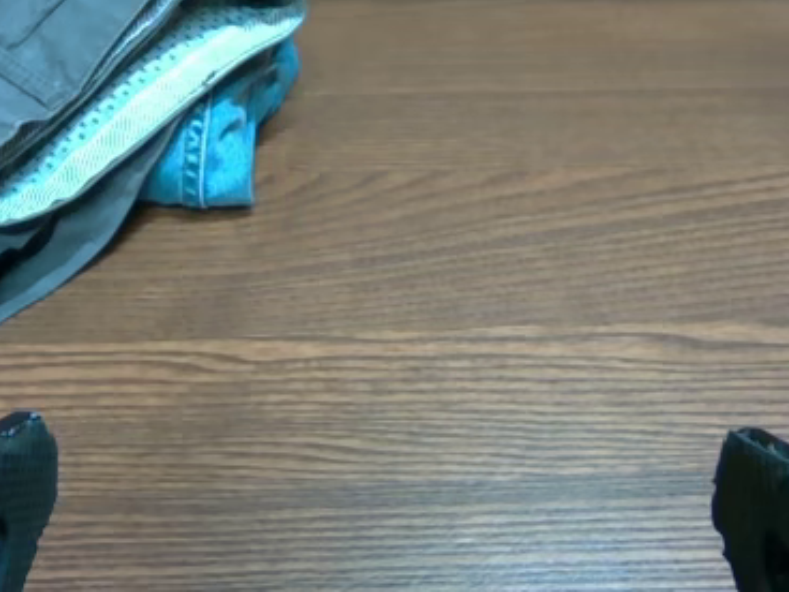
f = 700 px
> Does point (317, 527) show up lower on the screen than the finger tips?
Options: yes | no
yes
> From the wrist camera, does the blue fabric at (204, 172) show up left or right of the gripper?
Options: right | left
left
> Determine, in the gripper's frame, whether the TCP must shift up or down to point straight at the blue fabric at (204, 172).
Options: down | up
down
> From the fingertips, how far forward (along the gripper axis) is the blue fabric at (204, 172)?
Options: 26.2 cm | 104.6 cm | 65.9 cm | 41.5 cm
26.2 cm
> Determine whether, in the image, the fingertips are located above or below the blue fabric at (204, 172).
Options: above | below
below
